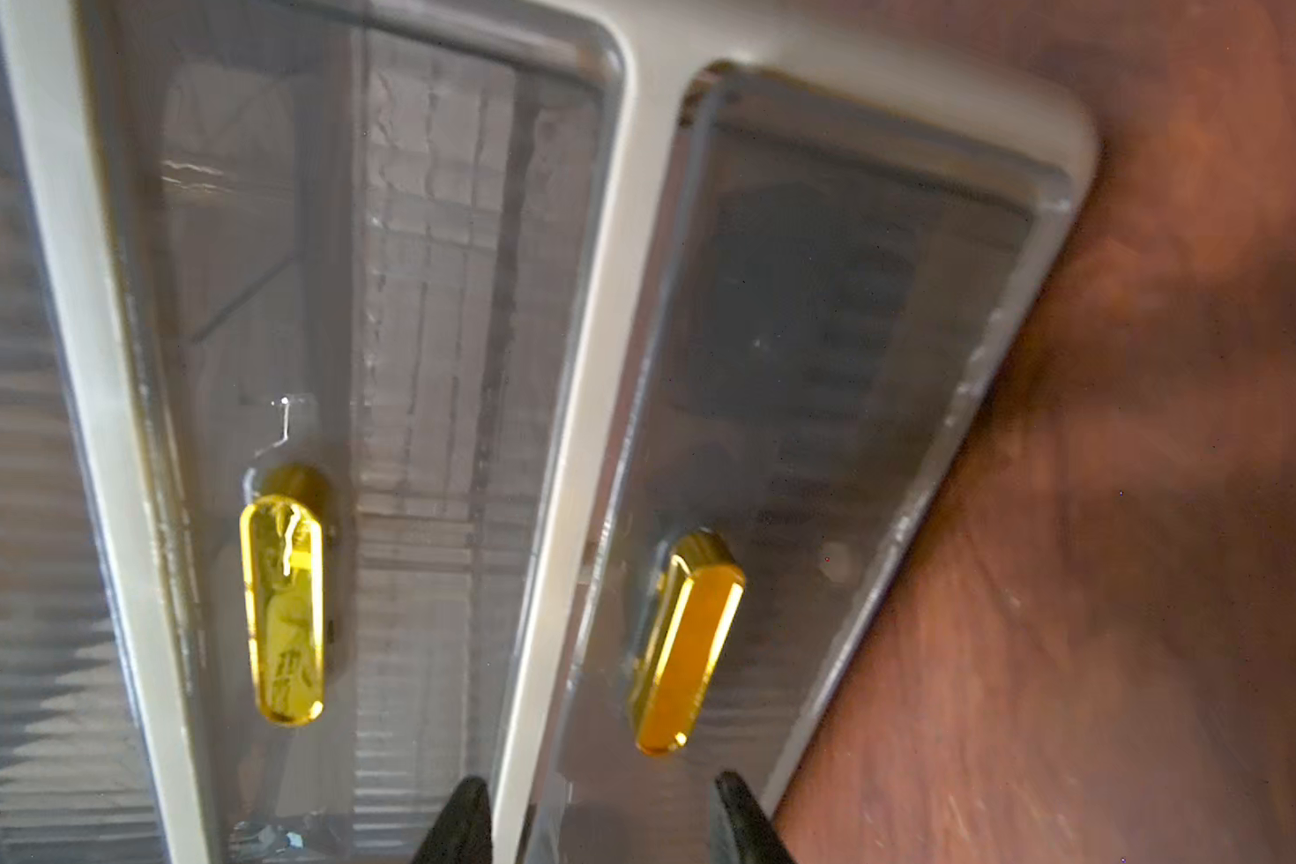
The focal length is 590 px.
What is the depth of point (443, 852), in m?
0.08
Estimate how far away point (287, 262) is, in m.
0.09
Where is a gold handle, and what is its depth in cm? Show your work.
Position in the image: (699, 590)
Endpoints: (651, 632), (718, 657)
Span in pixels = √((718 − 651)² + (657 − 632)²) = 72 px
Actual span ≈ 1.4 cm
Distance = focal length × actual span ÷ span in pixels = 590 × 1.4 ÷ 72 = 11.5 cm
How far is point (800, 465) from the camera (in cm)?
11.4
